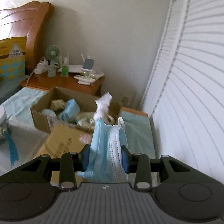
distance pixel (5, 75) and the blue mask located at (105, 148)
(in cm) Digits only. 94.0
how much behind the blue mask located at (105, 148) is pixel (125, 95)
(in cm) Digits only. 91.7
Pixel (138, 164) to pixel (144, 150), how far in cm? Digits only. 27.0
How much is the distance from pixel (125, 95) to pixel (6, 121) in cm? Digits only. 89.7
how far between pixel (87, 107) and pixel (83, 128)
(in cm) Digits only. 13.8
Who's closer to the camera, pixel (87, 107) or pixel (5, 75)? pixel (87, 107)
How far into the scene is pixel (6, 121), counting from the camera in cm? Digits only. 25.8
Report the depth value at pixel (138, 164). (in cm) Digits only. 7.9
